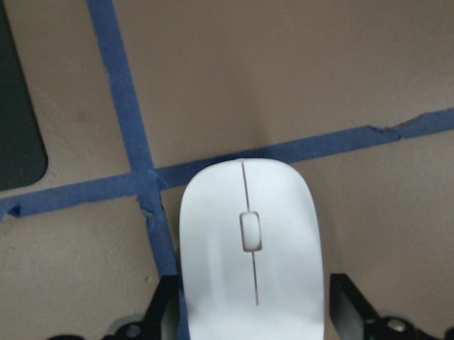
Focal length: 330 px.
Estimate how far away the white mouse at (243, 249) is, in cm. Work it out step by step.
Physical size ≈ 5.7 cm
Endpoints: (181, 251), (320, 248)
Size in the image = √((320 - 181)² + (251 - 248)²) = 139 px
Depth = focal length · physical size / size in the image = 330 · 5.7 / 139 = 13.5 cm
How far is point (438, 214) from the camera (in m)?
0.160
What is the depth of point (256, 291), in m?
0.133
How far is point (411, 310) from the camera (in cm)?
17.0
